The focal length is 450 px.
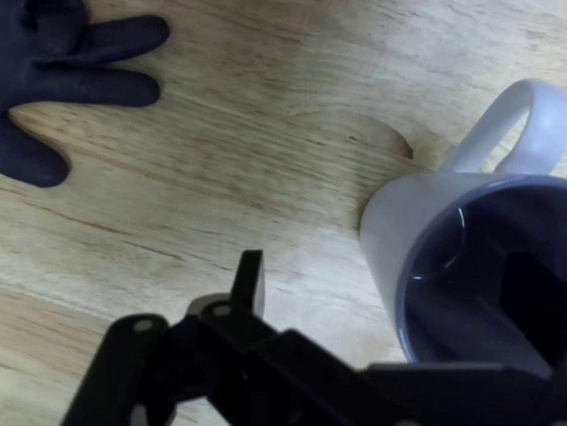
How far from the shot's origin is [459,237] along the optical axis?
26.1 centimetres

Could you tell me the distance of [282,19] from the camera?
25.2cm

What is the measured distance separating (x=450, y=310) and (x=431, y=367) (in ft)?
0.47

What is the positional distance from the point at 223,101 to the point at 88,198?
0.10m

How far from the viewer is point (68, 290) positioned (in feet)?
0.92

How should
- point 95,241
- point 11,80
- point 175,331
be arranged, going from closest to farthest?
point 175,331
point 11,80
point 95,241

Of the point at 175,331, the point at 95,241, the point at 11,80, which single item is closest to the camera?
the point at 175,331

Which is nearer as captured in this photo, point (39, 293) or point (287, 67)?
point (287, 67)

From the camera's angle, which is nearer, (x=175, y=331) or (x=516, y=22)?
(x=175, y=331)

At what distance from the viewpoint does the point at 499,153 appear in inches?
10.26

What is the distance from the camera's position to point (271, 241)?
0.27 meters

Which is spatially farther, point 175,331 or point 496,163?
point 496,163

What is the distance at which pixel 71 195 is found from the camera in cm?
27.0

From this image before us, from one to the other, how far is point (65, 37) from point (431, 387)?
238mm

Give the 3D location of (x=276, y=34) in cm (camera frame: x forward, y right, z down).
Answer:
(25.3, -0.4, -10.1)

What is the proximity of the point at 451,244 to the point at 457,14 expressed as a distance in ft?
0.43

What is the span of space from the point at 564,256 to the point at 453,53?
136 mm

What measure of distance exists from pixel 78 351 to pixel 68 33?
18.7 cm

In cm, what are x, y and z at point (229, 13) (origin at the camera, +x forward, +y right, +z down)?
(25.2, -3.0, -11.2)

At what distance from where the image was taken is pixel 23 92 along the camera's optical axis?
0.25m

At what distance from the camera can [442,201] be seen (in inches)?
5.74

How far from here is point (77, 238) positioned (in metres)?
0.27

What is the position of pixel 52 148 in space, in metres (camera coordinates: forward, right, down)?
(0.266, -0.134, -0.038)
